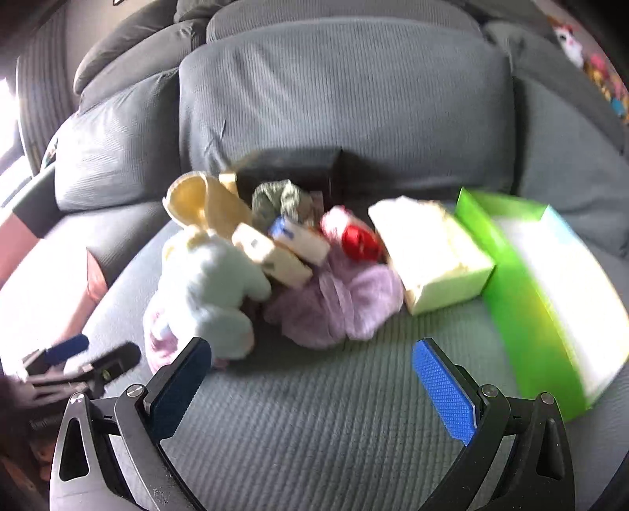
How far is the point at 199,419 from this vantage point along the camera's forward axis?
153 mm

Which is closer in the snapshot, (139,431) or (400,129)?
(139,431)

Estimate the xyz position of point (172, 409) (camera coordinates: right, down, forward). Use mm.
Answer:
(-50, 50, 65)

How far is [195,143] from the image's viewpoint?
391 millimetres

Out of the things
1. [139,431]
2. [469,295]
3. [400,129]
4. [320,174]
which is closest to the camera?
[139,431]

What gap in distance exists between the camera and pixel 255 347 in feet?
0.661

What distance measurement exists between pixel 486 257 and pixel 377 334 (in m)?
0.131

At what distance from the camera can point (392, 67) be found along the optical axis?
259 mm

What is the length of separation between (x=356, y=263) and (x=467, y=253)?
0.109 meters

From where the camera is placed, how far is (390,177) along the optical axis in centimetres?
34.9

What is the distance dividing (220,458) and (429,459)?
152mm

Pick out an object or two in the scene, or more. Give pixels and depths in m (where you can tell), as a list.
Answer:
- white tissue pack [429,252]: 0.193 m
- lilac mesh sponge [342,302]
- dark box [290,169]: 0.264 m
- green box [550,291]
- plush [209,291]: 0.142 m

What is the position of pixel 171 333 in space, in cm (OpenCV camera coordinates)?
(-12.1, 5.6, 17.9)

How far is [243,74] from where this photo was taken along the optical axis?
30.6 centimetres

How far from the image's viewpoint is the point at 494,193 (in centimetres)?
34.1

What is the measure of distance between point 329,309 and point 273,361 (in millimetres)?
66

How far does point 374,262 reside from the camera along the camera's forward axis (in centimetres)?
23.7

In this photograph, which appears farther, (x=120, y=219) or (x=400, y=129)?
(x=120, y=219)
